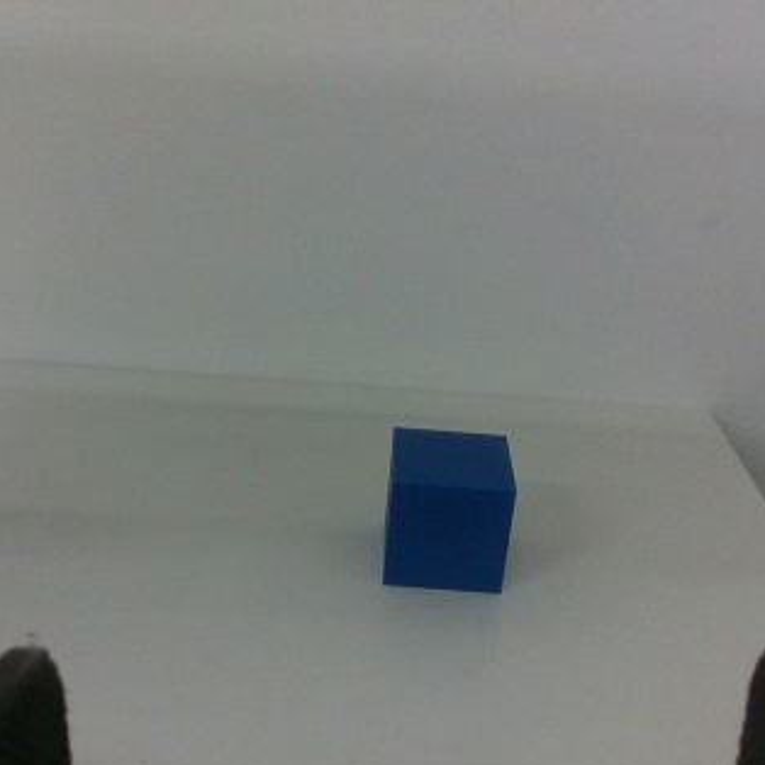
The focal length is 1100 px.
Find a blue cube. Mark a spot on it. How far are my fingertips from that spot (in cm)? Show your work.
Where the fingertips would meet: pixel (407, 729), depth ≈ 11.9 cm
Blue cube: pixel (449, 510), depth ≈ 44.2 cm
Forward = object depth - fingertip depth = 44.2 - 11.9 = 32.3 cm
Right of the fingertips ≈ 3.5 cm
Down from the fingertips ≈ -0.2 cm
Distance = sqrt(forward^2 + right^2 + down^2) = sqrt(32.3^2 + 3.5^2 + (-0.2)^2) = 32.5 cm
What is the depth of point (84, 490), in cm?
51.9
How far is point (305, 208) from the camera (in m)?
0.612
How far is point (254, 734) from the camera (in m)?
0.382
